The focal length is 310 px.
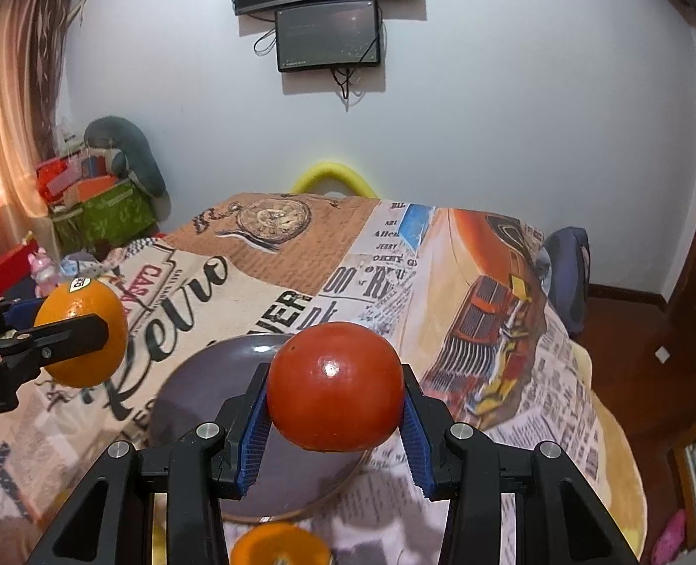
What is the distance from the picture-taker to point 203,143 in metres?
1.232

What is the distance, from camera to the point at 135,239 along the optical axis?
134.2 cm

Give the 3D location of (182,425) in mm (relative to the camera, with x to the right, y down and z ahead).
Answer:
(-144, 124, 220)

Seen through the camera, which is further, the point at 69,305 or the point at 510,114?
the point at 510,114

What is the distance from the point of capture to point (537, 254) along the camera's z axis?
0.541 metres

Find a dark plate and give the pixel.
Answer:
(221, 366)

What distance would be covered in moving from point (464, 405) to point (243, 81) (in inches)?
54.18

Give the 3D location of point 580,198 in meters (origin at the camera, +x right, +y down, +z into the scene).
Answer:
(1.061, -0.397, 1.076)

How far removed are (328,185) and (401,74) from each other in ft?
1.844

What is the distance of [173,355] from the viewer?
30.1 centimetres

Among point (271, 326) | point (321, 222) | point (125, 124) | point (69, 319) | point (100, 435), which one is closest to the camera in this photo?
point (69, 319)

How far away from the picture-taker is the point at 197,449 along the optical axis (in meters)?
0.063

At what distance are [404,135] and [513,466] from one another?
1.243 metres

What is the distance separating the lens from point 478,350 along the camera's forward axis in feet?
1.013

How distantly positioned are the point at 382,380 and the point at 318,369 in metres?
0.021

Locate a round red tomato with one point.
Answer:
(336, 386)

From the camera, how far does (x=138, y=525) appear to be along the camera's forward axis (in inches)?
1.65

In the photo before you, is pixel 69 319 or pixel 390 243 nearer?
pixel 69 319

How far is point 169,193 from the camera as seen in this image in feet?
4.555
